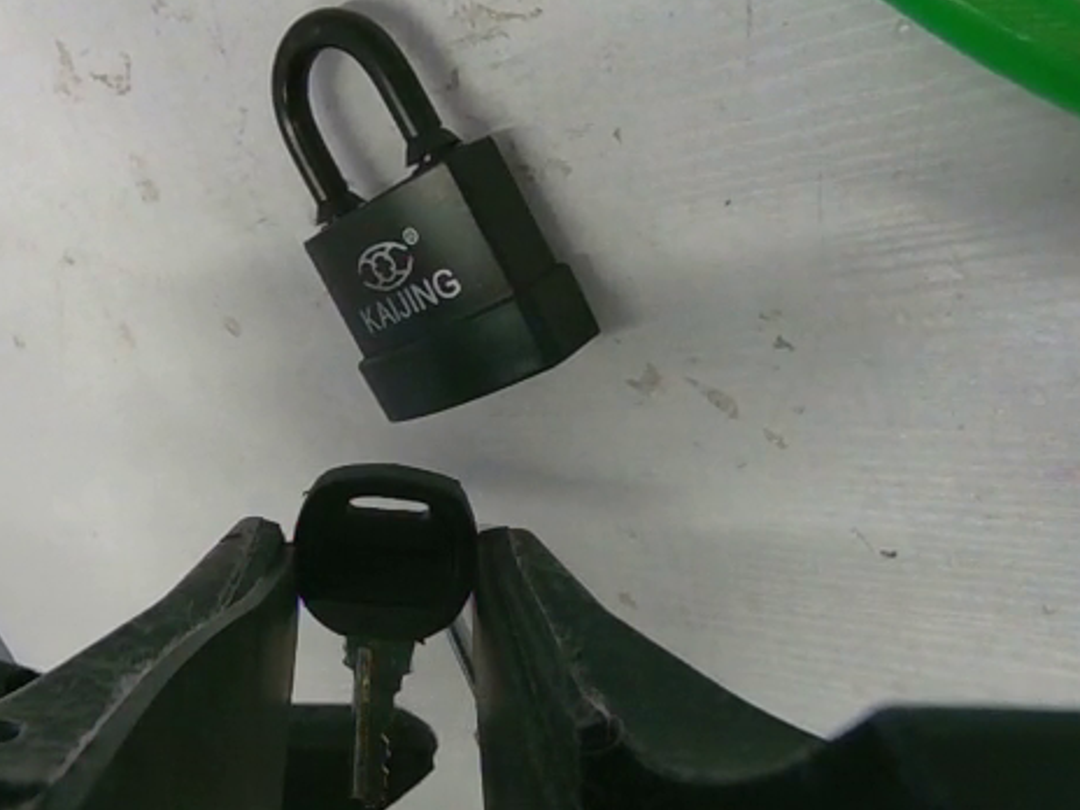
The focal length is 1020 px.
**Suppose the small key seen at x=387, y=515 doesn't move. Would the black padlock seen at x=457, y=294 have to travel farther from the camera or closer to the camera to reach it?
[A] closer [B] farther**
A

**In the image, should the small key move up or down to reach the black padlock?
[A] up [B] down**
A

